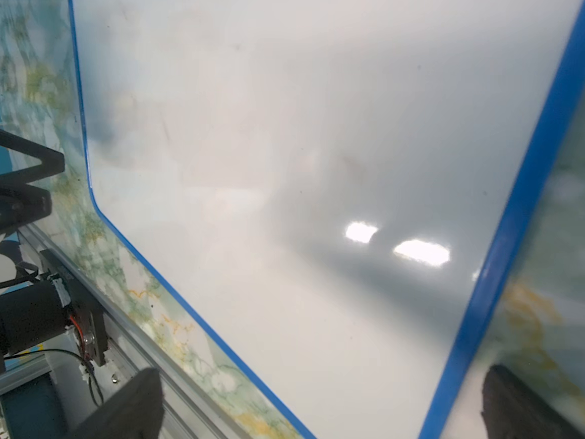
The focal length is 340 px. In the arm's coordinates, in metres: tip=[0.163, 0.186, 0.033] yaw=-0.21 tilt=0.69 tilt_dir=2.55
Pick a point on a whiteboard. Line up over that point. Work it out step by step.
Whiteboard: at (328, 58)
Spot straight below the gripper: (367, 332)
Gap right in the image ≈ -0.016 m
Gap up in the image ≈ 0.086 m
Image right, in the arm's axes = (cos(yaw), sin(yaw)) = (cos(-0.21), sin(-0.21)) = (0.978, -0.208)
Image up, in the arm's axes = (-sin(yaw), cos(yaw)) = (0.208, 0.978)
Move = gap right × image right + gap up × image up = -0.016 × (0.978, -0.208) + 0.086 × (0.208, 0.978) = (0.002, 0.087) m
New position = tip + move = (0.163, 0.186) + (0.002, 0.087) = (0.165, 0.273) m
Distance to move = √(0.002² + 0.087²) = 0.087 m
Lined up before moving (within 0.02 m)? 0.087 ≥ 0.02, so no
